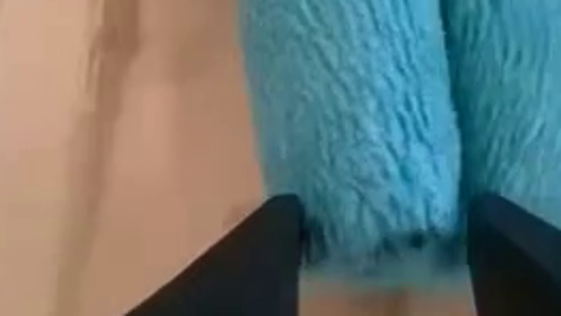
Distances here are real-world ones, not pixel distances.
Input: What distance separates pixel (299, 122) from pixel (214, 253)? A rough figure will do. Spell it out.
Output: three centimetres
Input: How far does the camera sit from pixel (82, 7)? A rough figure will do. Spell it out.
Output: nineteen centimetres
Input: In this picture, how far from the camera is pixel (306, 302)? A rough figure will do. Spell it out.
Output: fourteen centimetres
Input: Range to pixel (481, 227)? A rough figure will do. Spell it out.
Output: ten centimetres
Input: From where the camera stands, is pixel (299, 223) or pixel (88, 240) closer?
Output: pixel (299, 223)
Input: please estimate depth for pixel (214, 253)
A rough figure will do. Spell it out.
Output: eight centimetres
